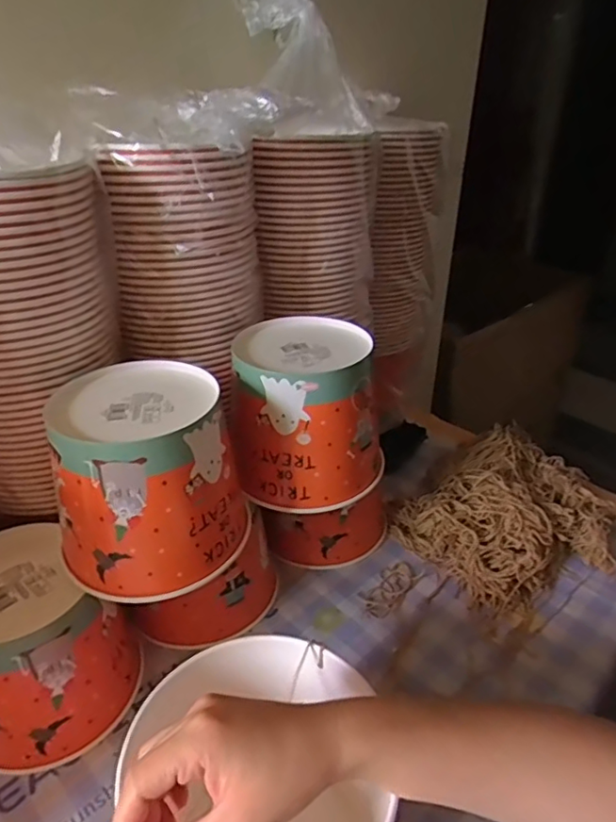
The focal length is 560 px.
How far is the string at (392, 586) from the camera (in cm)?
61.8
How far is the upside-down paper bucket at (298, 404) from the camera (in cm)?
54.6
